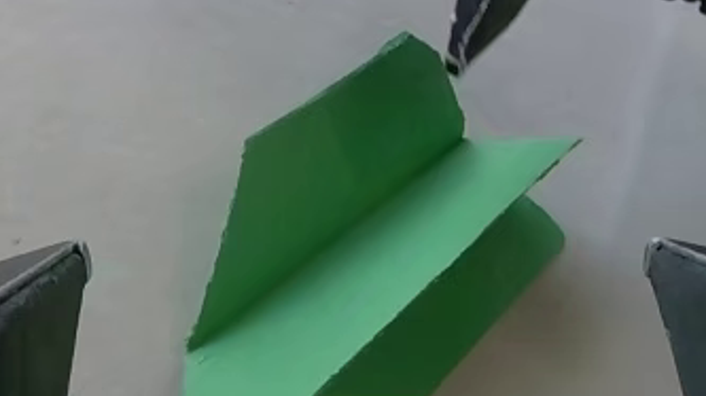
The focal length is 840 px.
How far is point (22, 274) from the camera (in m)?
0.087
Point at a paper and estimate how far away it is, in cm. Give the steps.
Position in the image: (382, 236)
Edge pixels: (230, 215), (430, 392)
Size in the image = sqrt((430 - 230)**2 + (392 - 215)**2) = 267 px
Actual size ~ 6.2 cm
Depth = focal length * actual size / size in the image = 840 * 6.2 / 267 = 19.5 cm
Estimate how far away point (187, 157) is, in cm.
22.1
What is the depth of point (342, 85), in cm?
20.3
